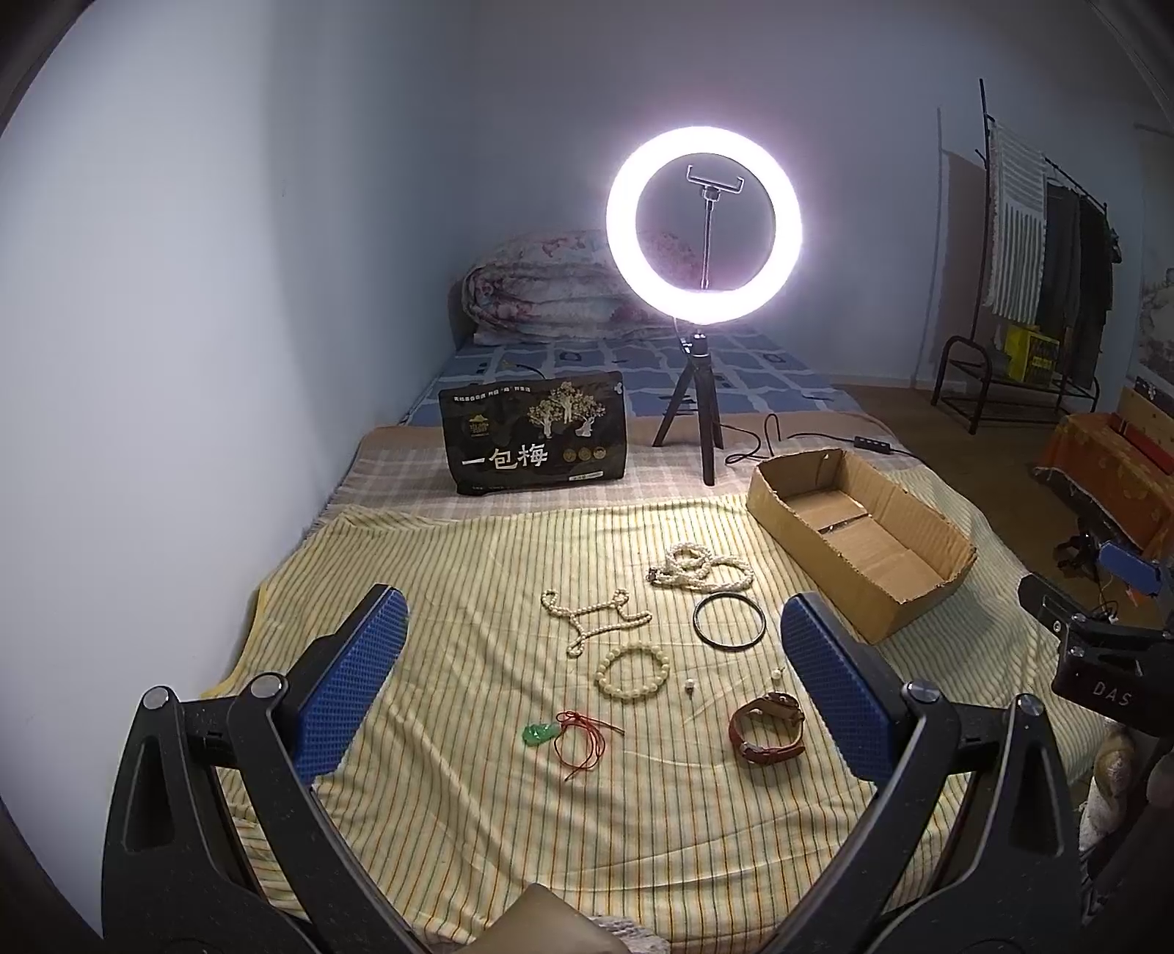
Suppose the picture is rotated 270 degrees counterclockwise. Is the brown watch at pixel (767, 729) then in the bottom or top half? bottom
Treated as a south-up map, would the tripod at pixel (702, 377) lie to the north of the brown watch at pixel (767, 729)? no
If y coordinates were measured upward from the bottom edge of the photo, which of the tripod at pixel (702, 377) or the brown watch at pixel (767, 729) would have the smaller y? the brown watch
